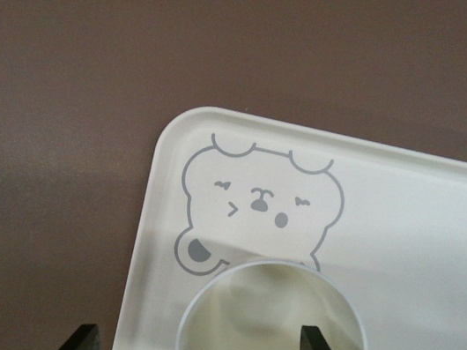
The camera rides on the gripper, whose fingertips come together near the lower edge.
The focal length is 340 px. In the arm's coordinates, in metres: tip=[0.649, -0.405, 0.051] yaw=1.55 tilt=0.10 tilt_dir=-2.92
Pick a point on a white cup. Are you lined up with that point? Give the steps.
White cup: pixel (239, 335)
Going straight down, the gripper lands at: (199, 344)
Gap right in the picture ≈ 0.020 m
Gap up in the picture ≈ -0.010 m (measured in the arm's xy plane; from this camera angle, the point appears above the landing spot)
Picture right, in the arm's axes = (cos(yaw), sin(yaw)) = (cos(1.55), sin(1.55)) = (0.021, 1.000)
Picture up, in the arm's axes = (-sin(yaw), cos(yaw)) = (-1.000, 0.021)
Move = gap right * picture right + gap up * picture up = 0.020 * (0.021, 1.000) + (-0.010) * (-1.000, 0.021) = (0.010, 0.020) m
Target = tip + move = (0.649, -0.405) + (0.010, 0.020) = (0.659, -0.385) m
Distance to move = sqrt(0.010^2 + 0.020^2) = 0.022 m
Lined up (within 0.02 m)? 0.022 >= 0.02, so no
